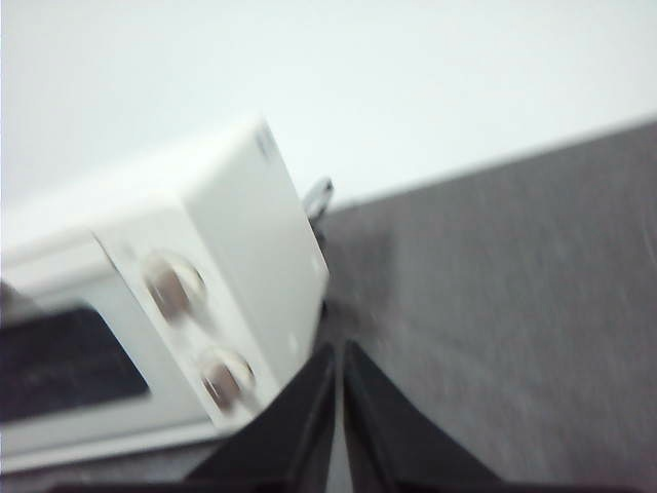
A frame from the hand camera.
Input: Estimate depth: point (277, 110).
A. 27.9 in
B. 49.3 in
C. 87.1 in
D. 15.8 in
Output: A
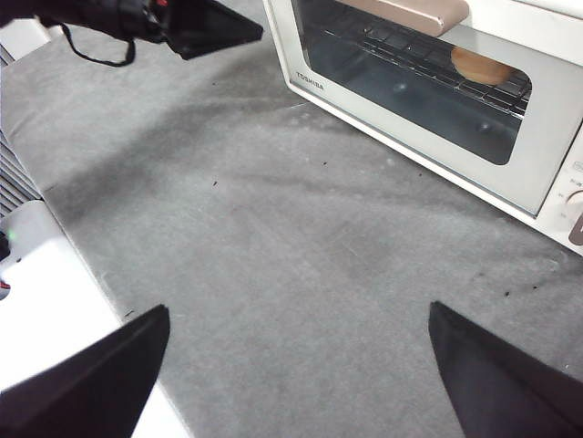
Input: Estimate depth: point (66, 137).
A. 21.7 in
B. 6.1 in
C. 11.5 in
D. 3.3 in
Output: A
